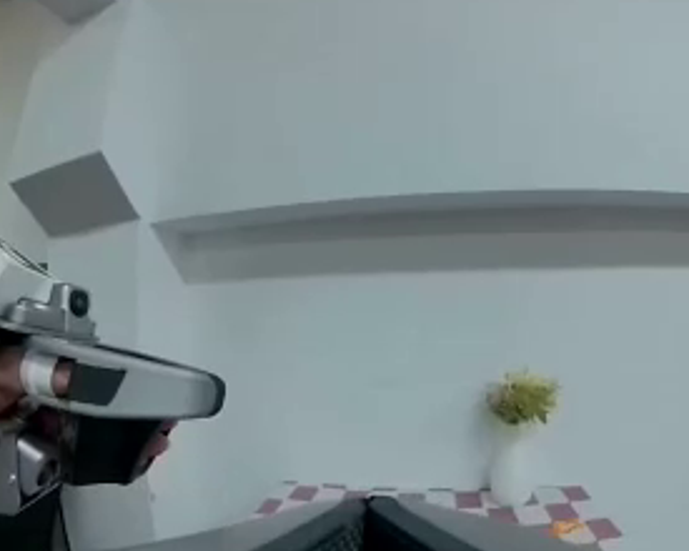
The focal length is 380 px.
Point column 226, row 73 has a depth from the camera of 101 cm.
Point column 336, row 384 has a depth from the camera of 99 cm.
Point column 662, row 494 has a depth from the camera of 72 cm.
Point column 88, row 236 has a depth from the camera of 104 cm.
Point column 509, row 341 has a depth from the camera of 90 cm.
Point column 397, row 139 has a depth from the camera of 87 cm.
